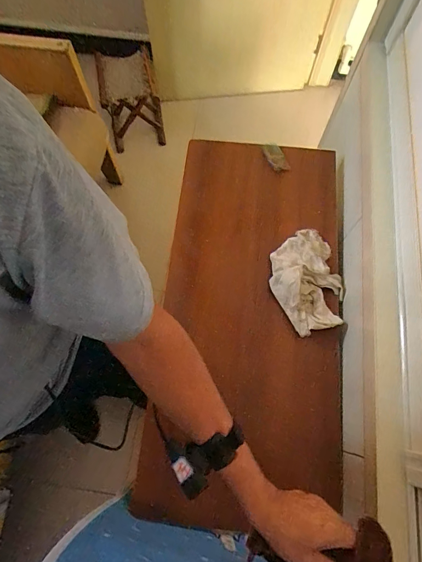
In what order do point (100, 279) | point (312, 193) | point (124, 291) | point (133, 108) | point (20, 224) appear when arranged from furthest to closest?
point (133, 108), point (312, 193), point (124, 291), point (100, 279), point (20, 224)

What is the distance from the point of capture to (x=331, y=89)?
1.711 metres

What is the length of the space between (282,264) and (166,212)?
117.1 cm

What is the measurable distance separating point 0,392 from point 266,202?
0.728 m

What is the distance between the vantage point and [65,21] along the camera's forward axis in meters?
1.685

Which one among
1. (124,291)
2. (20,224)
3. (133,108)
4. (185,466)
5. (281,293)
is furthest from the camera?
(133,108)

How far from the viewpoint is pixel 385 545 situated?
412mm

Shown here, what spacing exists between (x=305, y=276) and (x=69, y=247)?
23.93 inches

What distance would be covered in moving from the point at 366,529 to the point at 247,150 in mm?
804

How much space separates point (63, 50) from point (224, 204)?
0.685 meters

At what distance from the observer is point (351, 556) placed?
413 millimetres

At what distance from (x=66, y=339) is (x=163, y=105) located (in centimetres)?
173.5

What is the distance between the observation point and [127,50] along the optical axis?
5.298 ft

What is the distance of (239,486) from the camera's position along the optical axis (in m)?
0.408

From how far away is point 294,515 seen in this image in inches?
16.24

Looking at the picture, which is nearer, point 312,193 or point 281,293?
point 281,293

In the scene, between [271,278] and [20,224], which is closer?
[20,224]

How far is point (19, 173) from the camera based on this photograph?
20.7 centimetres

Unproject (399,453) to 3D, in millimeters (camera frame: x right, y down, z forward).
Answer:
(296, 271, 559)

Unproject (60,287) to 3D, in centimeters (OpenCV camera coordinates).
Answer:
(-12.0, 0.5, 28.2)

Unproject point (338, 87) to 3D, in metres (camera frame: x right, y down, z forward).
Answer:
(0.615, -0.936, 1.716)

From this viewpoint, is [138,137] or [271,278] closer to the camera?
[271,278]

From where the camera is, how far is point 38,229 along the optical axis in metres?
0.231
